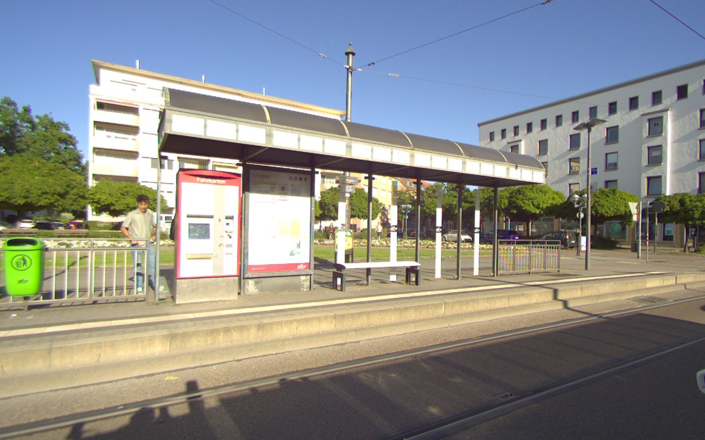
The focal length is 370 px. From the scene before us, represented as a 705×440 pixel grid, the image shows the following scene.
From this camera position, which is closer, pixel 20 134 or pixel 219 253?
pixel 219 253

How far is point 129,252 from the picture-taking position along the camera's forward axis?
650cm

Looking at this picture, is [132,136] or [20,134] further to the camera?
[20,134]

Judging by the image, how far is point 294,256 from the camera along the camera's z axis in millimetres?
6940

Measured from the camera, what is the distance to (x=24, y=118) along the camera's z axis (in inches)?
2356

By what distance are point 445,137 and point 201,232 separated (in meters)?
4.85

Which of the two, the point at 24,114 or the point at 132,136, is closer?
the point at 132,136

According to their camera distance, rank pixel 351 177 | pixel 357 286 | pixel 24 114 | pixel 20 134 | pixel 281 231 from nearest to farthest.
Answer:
1. pixel 281 231
2. pixel 357 286
3. pixel 351 177
4. pixel 24 114
5. pixel 20 134

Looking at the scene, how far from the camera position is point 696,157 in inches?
1457

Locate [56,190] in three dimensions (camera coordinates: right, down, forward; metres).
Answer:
(-21.33, -2.08, 26.95)

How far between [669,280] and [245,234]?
11.3 meters

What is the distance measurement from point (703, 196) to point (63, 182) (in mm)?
49595

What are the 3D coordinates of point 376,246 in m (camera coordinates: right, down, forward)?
(1.43, 1.50, 22.14)

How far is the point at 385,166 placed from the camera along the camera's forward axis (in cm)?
755

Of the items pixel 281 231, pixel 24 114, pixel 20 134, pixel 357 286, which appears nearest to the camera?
pixel 281 231

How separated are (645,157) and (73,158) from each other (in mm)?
84841

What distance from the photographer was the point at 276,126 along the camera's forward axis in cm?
535

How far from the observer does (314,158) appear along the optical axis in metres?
7.13

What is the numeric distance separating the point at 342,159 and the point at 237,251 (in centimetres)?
276

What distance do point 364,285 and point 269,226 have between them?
6.97ft

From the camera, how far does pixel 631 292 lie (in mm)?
8791

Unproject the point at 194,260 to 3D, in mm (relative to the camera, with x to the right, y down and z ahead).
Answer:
(-2333, 578, 5531)

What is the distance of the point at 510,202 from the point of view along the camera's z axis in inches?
1596
